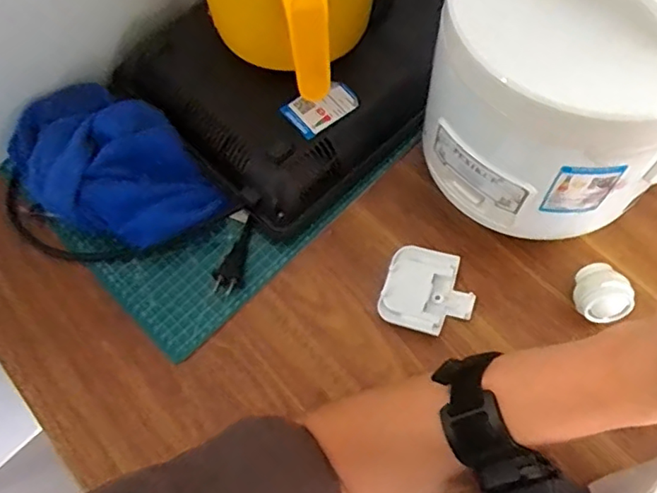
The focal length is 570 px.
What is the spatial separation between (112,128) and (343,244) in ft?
0.78

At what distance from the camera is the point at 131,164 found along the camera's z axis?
52.1cm

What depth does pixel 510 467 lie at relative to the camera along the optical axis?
31.3 centimetres

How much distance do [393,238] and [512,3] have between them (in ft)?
0.72

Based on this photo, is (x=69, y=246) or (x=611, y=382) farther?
(x=69, y=246)

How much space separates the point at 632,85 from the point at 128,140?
1.358 ft

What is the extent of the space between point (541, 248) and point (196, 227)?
1.057 ft

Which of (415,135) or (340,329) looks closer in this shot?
(340,329)

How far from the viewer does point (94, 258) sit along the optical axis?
0.55 meters

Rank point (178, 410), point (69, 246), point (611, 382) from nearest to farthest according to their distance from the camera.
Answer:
point (611, 382) → point (178, 410) → point (69, 246)

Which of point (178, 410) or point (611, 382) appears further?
point (178, 410)

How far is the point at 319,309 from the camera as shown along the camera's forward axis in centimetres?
51.0

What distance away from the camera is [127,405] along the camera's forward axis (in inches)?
19.26

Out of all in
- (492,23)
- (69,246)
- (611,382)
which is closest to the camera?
(611,382)

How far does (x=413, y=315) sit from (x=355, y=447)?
0.17 meters

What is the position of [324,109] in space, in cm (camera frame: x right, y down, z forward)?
(-0.4, -12.6, 52.3)

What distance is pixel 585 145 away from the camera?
0.37 meters

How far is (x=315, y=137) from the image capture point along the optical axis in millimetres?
510

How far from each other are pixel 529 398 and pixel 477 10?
26.7 centimetres

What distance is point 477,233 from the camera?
52.9 cm

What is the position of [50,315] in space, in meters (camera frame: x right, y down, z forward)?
(-0.266, 0.066, 0.540)

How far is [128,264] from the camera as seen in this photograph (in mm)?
538

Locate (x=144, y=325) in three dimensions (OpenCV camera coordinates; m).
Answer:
(-0.172, 0.073, 0.527)
